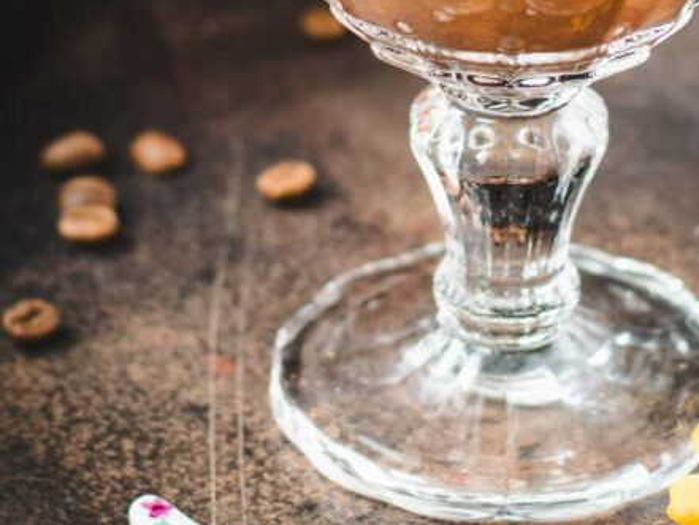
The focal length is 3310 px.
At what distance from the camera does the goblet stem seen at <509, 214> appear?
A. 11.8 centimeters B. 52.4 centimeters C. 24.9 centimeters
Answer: B
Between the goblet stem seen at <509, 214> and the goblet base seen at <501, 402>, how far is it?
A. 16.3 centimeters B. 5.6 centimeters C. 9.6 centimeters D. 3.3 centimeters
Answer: D
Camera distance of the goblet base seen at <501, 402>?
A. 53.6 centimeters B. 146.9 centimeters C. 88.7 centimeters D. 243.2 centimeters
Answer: A
